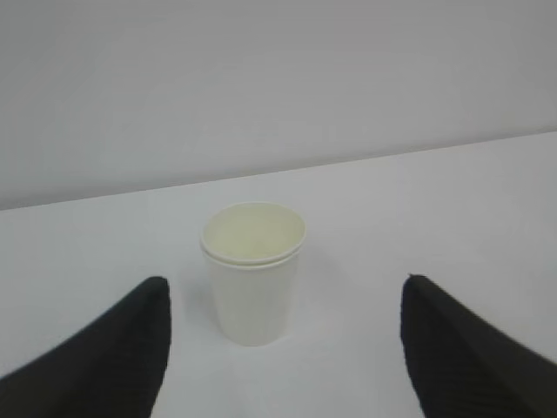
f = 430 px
> Tell me how far into the scene the spot at pixel x=494, y=259 sits, measured from the camera.
[1] 14cm
[2] 28cm
[3] 20cm
[4] 40cm
4
> Determine the additional camera distance of the spot at pixel x=338, y=98 over the spot at pixel x=412, y=293.
[1] 45cm
[2] 27cm
[3] 75cm
1
> Measure the spot at pixel x=338, y=98 to the spot at pixel x=307, y=147, straight line.
[1] 2cm
[2] 4cm
[3] 8cm
[4] 1cm
3
> Find the depth of the spot at pixel x=307, y=147.
[1] 58cm
[2] 15cm
[3] 30cm
1
